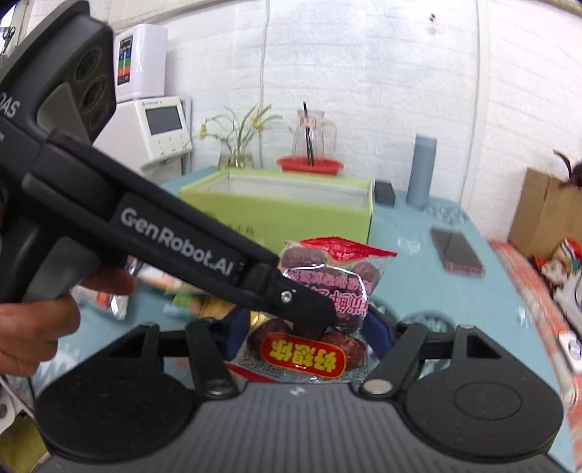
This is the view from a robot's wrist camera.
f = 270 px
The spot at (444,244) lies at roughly 44 cm from the camera.
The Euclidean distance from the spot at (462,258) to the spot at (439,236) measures 9 cm.
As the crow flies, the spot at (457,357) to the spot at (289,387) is 5 cm.
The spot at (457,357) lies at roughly 7 cm from the camera.
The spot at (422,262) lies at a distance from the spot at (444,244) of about 8 cm.
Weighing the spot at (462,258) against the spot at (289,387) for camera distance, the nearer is the spot at (289,387).
